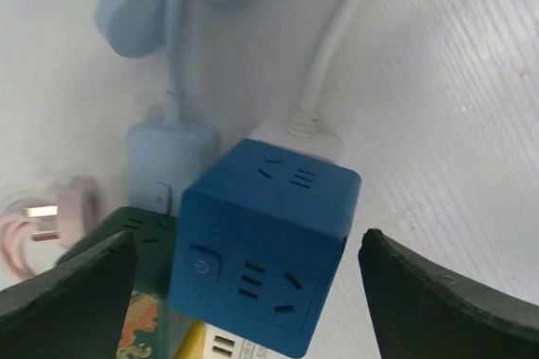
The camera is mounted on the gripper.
Answer with one object name: which is farther from the gripper's fingertips, the blue cube plug at pixel (271, 200) or the light blue plug at pixel (130, 11)? Answer: light blue plug
Which way should the gripper move sideways to line up with the green cube at pixel (156, 325), left or right? Answer: left
Starting from the green cube at pixel (156, 325), which way in the image do you go to reach the blue cube plug at pixel (271, 200): up or down? Answer: up
